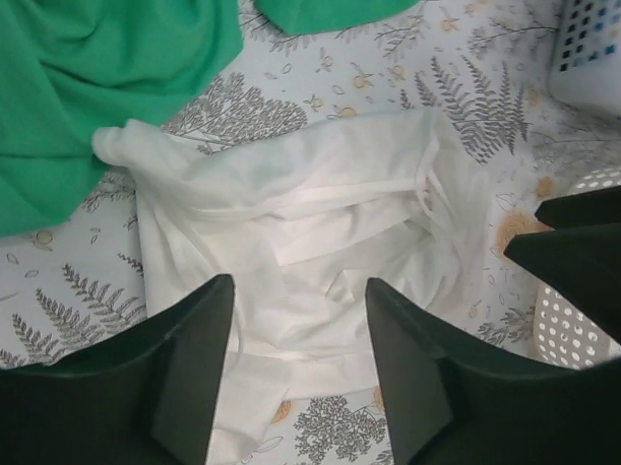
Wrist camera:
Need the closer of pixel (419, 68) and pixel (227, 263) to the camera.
pixel (227, 263)
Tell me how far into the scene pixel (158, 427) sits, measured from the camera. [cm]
7.4
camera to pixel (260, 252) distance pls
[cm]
23.8
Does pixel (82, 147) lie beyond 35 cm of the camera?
no
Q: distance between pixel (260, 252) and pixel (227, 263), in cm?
2.1
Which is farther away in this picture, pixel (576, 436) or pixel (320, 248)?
pixel (320, 248)
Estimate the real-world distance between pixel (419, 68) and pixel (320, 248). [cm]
15.3
